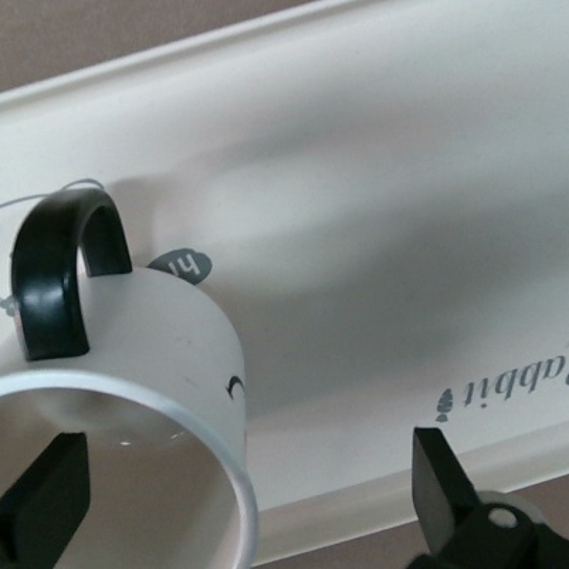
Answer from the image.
### Would the NumPy slice img[:, :img.shape[1] // 2] include the black handle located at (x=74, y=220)?
yes

### In OpenGL-style texture coordinates with v = 0 at the bottom of the image, which has the greater v, the cup or the black handle?
the black handle

### Which way should the gripper move sideways to bump into the black handle, left or right, from the camera's view?
left

